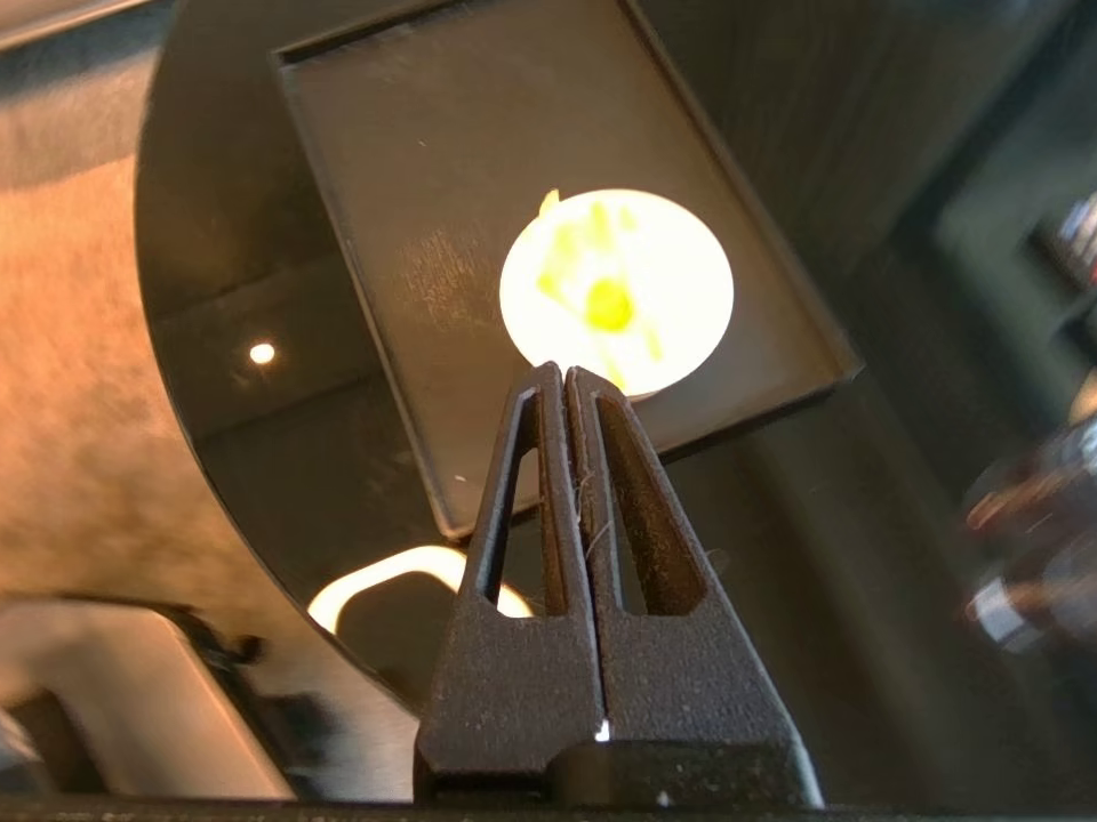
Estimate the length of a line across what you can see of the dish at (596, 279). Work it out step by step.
Physical span ≈ 12.4 cm
Edges: (510, 247), (727, 328)
Span in the image = sqrt((727 - 510)^2 + (328 - 247)^2) = 232 px
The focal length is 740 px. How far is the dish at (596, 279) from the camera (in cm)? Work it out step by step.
Depth = focal length * physical span / span in the image = 740 * 12.4 / 232 = 39.6 cm
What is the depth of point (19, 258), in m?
1.213
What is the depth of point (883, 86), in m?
0.470
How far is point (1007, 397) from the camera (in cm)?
39.7
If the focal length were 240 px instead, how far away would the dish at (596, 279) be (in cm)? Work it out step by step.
Depth = focal length * physical span / span in the image = 240 * 12.4 / 232 = 12.8 cm
